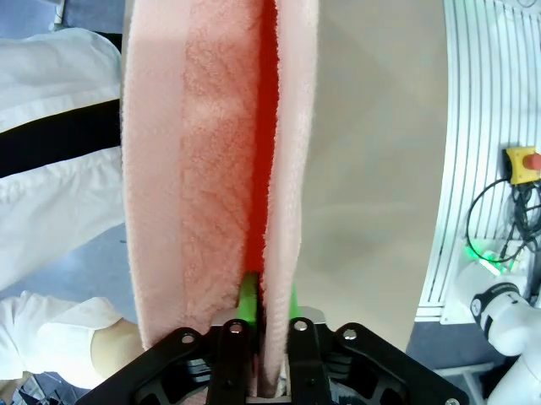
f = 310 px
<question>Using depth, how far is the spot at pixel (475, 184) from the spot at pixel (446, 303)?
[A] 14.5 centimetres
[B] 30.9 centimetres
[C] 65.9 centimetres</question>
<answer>B</answer>
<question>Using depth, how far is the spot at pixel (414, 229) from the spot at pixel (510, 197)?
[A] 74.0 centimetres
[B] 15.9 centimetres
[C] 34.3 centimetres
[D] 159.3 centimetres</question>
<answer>C</answer>
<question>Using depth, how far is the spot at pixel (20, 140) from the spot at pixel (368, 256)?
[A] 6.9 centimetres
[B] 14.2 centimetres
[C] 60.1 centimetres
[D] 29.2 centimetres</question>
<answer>C</answer>
